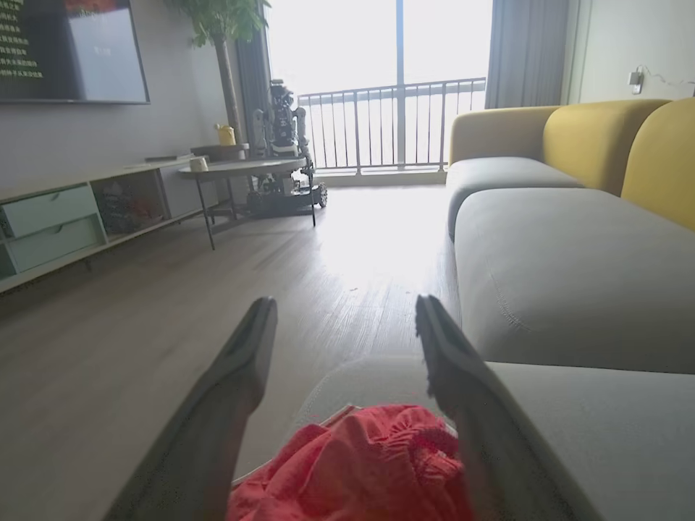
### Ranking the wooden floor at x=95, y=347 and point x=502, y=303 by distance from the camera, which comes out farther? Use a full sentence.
Of the wooden floor at x=95, y=347 and point x=502, y=303, the camera is farther from the wooden floor at x=95, y=347.

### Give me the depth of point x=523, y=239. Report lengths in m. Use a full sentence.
Relative to the camera, point x=523, y=239 sits at a depth of 0.867 meters.

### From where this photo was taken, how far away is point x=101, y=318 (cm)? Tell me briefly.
Point x=101, y=318 appears at a camera distance of 141.8 centimeters.

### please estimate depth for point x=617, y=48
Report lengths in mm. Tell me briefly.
From the lens, point x=617, y=48 is about 2094 millimeters away.

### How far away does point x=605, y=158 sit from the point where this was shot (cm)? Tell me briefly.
The camera sees point x=605, y=158 at a depth of 150.5 centimeters.

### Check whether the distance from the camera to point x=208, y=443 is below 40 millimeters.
Nope.

